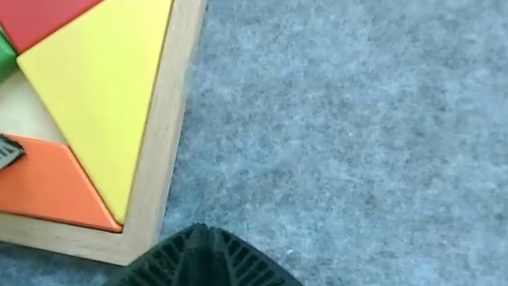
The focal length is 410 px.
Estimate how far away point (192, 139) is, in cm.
14.0
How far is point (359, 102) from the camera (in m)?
0.139
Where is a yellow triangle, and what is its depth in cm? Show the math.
Pixel: (92, 70)
Opposite edges: (18, 59), (152, 88)
Apparent size = √((152 - 18)² + (88 - 59)²) = 137 px
Physical size ≈ 4.7 cm
Distance from the camera = focal length · physical size / apparent size = 410 · 4.7 / 137 = 14.1 cm
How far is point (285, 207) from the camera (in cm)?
13.6
